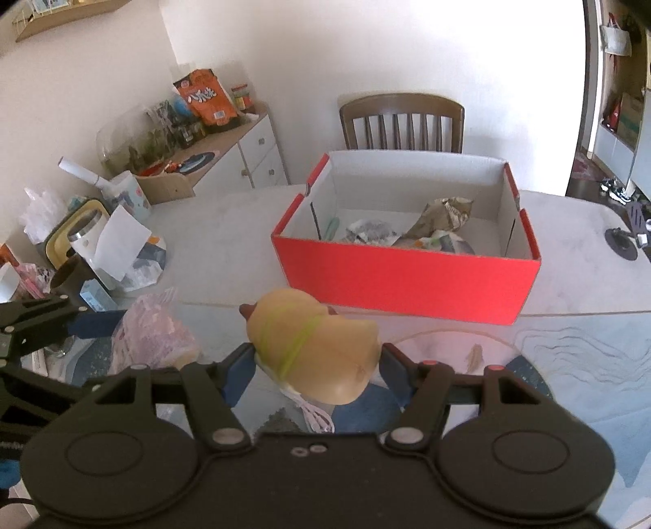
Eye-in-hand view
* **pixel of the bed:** not in frame
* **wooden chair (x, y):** (403, 104)
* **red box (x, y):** (407, 281)
